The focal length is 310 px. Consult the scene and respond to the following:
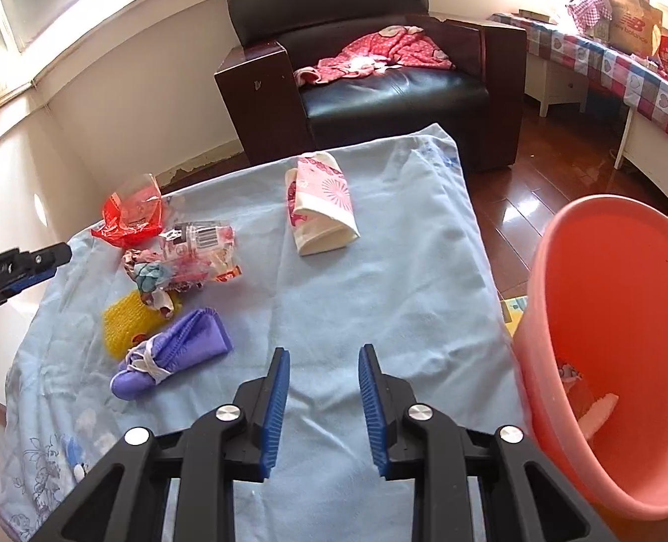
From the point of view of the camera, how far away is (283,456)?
0.483 feet

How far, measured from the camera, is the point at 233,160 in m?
1.423

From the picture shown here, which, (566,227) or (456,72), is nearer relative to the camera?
(566,227)

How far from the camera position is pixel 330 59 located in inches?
36.08

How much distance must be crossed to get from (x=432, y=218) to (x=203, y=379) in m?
0.200

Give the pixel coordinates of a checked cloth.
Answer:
(630, 78)

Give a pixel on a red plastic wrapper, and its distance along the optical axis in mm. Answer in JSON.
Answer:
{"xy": [132, 213], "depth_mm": 312}

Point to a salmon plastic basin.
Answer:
(620, 347)

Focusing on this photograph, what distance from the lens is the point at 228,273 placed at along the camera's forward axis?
0.215m

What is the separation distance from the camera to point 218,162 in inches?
56.71

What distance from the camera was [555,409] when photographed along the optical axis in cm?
9.8

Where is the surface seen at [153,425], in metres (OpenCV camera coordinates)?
(-0.126, 0.109, 0.169)

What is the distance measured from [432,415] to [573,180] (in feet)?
4.245

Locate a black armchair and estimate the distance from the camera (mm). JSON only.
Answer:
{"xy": [386, 73], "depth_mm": 826}

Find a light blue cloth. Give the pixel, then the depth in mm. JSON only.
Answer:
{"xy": [372, 272], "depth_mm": 214}

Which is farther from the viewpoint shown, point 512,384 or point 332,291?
point 332,291

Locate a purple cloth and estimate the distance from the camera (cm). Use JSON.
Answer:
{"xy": [177, 356], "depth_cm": 18.4}

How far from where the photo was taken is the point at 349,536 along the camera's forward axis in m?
0.111

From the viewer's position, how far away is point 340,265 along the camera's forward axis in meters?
0.225

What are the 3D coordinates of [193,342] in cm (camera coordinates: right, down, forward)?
(-9.5, 4.9, 18.9)

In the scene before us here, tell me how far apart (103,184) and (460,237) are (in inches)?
71.70

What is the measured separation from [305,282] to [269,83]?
623mm

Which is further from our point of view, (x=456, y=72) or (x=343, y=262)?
(x=456, y=72)
